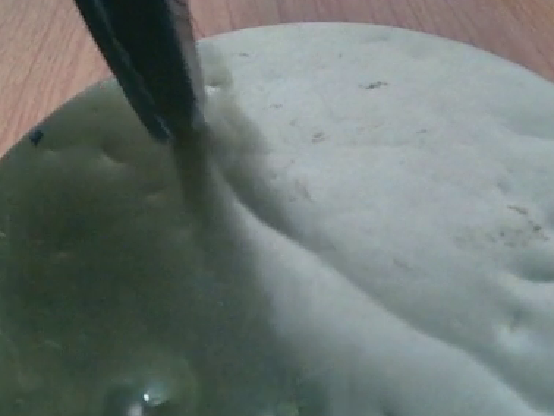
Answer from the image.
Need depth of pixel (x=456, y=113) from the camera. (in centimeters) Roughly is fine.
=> Relative to the camera, pixel (x=456, y=113) sits at a depth of 7 cm.
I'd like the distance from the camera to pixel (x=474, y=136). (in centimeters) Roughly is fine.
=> In camera coordinates, pixel (x=474, y=136) has a depth of 7 cm.
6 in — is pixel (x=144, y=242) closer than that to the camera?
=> yes
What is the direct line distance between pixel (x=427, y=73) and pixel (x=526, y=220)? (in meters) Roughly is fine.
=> In the real scene, pixel (x=427, y=73) and pixel (x=526, y=220) are separated by 0.03 m, point to point.
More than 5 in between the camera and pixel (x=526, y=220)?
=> no
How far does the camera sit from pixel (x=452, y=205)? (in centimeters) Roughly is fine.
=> From the viewpoint of this photo, pixel (x=452, y=205) is 6 cm away.
